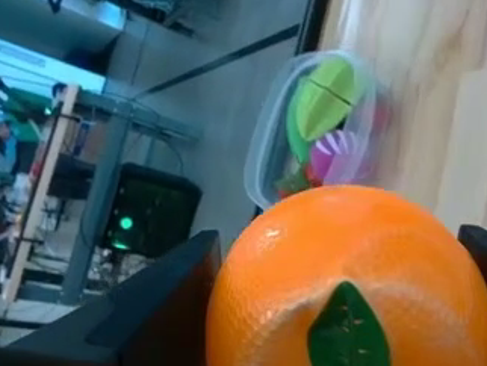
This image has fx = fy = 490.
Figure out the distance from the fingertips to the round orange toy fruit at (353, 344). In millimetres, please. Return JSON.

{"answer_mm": 38}

